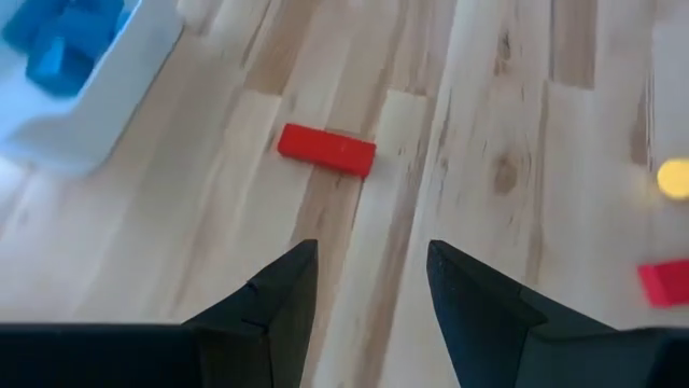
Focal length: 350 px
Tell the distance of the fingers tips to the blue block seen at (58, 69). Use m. 0.324m.
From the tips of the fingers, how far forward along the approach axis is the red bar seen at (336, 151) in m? 0.175m.
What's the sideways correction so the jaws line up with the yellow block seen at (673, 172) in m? 0.240m to the right.
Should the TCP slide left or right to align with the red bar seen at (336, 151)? Left.
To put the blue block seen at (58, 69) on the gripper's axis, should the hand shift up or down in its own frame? Up.
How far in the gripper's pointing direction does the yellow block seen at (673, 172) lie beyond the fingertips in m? 0.160m.
